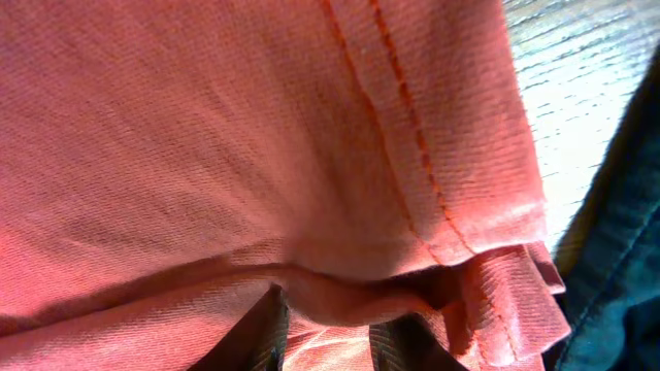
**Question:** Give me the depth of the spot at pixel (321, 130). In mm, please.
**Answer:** 72

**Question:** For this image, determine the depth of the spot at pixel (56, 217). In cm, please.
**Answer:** 8.5

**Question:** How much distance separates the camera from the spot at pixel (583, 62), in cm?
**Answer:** 6.6

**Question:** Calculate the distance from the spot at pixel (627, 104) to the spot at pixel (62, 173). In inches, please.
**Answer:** 5.0

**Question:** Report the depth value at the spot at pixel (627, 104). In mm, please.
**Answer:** 70

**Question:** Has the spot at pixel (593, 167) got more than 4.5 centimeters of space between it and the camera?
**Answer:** Yes.

